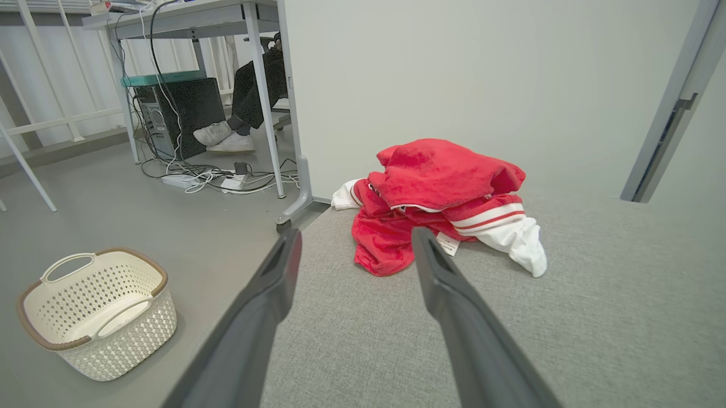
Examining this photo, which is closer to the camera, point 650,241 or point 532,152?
point 650,241

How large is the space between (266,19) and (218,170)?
3.181ft

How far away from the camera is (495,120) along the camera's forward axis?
2.403ft

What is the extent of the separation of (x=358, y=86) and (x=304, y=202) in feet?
1.574

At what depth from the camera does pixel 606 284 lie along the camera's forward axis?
25.5cm

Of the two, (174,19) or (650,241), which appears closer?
(650,241)

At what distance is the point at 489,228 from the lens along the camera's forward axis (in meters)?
0.287

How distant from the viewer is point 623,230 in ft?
1.119

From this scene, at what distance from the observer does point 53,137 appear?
165.6 centimetres

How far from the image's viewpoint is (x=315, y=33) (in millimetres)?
804

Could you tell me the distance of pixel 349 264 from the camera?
297 mm

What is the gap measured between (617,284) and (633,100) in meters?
0.607

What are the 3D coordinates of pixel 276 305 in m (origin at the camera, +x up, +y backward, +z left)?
(-0.025, -0.079, 0.024)

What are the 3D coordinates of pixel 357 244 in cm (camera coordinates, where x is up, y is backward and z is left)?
(-3.2, -32.9, 0.6)

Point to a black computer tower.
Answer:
[181,111]

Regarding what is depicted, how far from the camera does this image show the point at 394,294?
259 millimetres

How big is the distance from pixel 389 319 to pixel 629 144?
786mm
